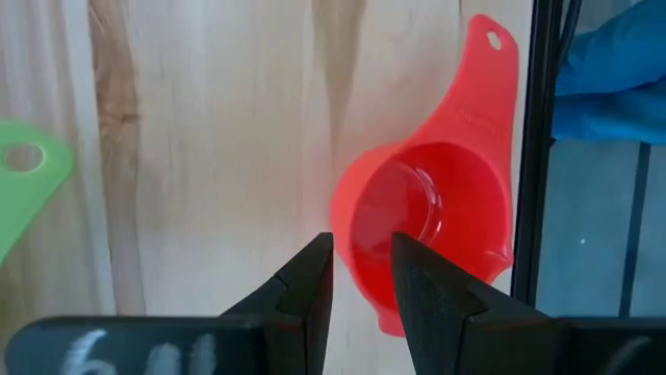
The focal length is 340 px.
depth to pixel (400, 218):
180 millimetres
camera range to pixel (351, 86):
173 millimetres
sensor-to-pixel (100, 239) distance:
149 millimetres
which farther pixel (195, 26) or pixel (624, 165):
pixel (624, 165)
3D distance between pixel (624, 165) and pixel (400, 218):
1491 millimetres
